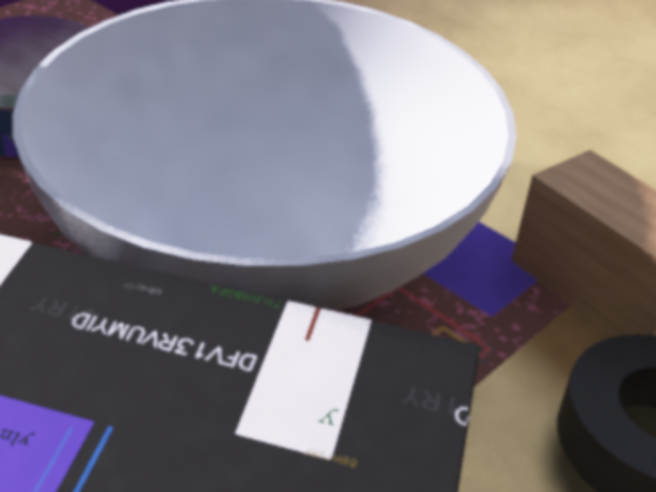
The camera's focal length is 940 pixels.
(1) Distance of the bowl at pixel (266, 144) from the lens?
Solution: 43.0 centimeters.
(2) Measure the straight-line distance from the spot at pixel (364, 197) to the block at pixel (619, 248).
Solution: 10.9 centimeters.
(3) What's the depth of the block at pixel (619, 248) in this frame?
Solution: 34.3 centimeters.
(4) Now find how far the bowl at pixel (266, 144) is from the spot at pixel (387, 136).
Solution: 5.6 centimeters.
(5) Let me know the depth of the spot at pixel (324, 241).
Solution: 38.6 centimeters.
